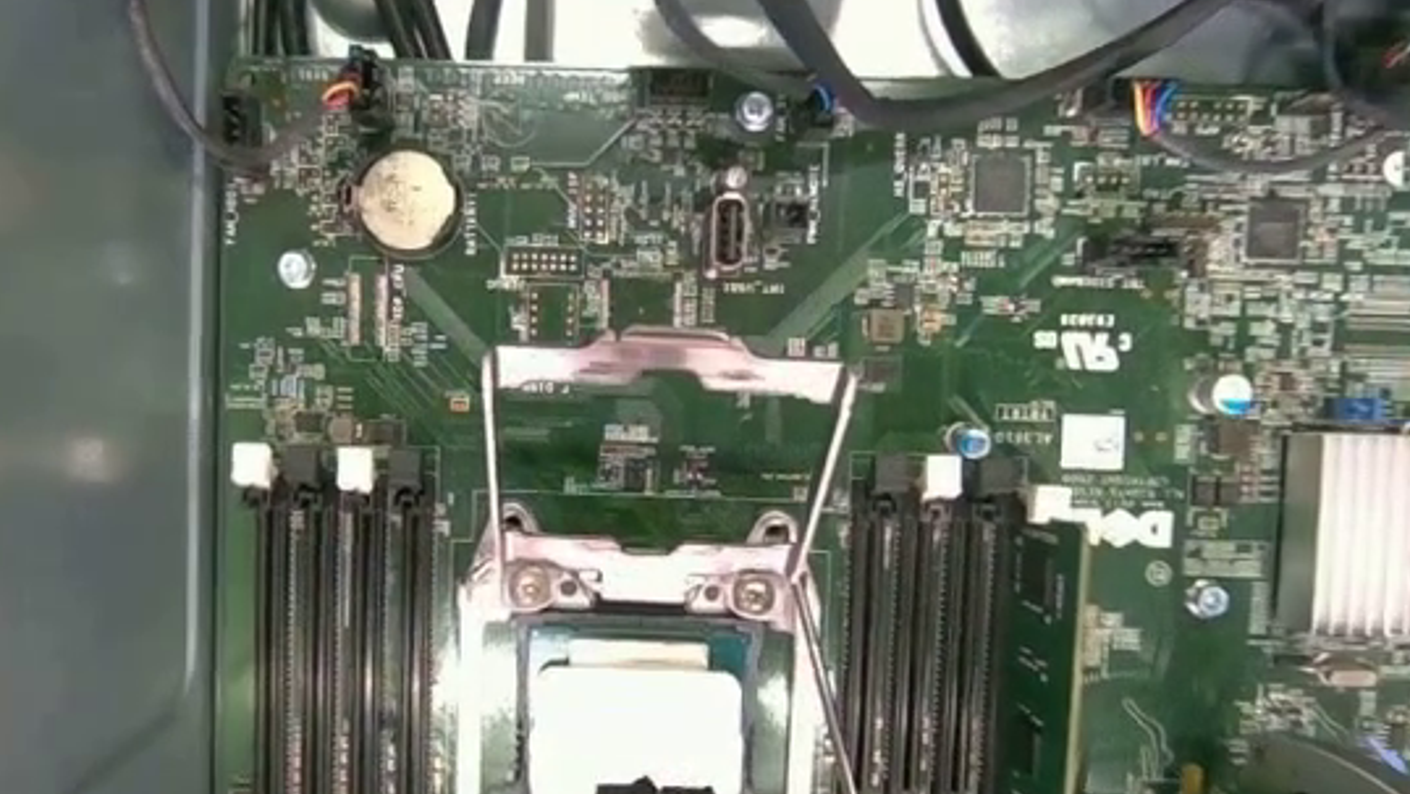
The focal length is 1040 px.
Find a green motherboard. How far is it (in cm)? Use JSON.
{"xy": [1062, 313], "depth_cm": 22.1}
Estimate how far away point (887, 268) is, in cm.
22.1
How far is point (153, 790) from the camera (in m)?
0.20
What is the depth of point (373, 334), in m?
0.22
